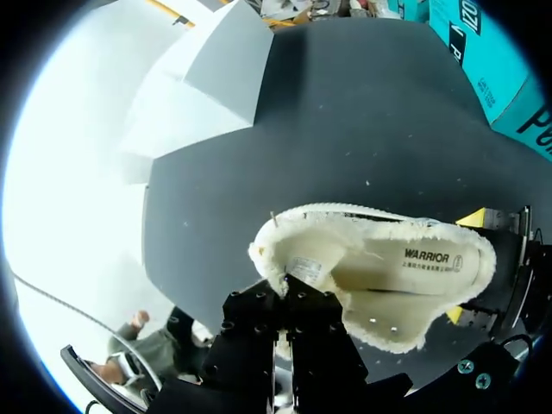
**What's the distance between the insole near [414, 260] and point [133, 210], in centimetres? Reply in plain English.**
About 123.6 cm apart.

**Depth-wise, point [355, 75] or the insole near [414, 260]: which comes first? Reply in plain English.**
The insole near [414, 260] is closest.

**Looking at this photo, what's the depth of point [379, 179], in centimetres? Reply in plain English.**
The camera is 18.1 cm from point [379, 179].

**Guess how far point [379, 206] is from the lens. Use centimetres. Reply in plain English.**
Somewhere near 18.0 cm.

